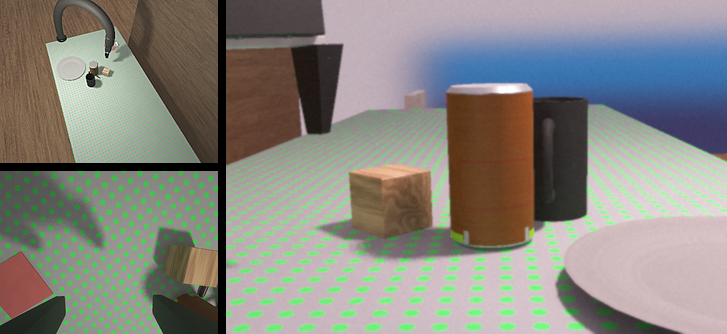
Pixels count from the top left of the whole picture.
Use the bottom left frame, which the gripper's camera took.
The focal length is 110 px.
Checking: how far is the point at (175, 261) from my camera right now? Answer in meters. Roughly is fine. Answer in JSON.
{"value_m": 0.16}
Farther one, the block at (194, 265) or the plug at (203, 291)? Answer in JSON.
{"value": "plug"}
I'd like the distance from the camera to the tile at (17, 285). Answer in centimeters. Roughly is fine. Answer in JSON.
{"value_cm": 18}
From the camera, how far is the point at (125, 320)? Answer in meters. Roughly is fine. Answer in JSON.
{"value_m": 0.20}
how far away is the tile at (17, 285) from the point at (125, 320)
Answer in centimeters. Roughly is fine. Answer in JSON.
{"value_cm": 20}
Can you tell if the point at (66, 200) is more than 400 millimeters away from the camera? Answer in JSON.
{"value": false}
